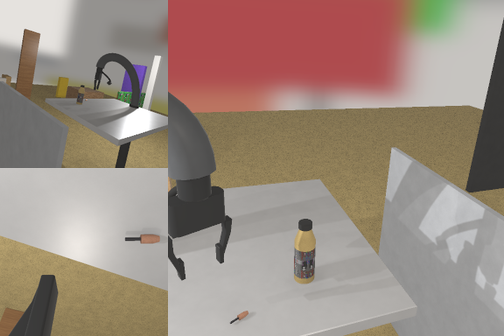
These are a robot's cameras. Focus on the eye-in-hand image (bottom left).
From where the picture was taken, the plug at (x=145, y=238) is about 9 inches away.
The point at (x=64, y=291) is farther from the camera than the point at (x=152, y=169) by 51 inches.
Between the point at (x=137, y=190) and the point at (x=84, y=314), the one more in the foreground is the point at (x=137, y=190).
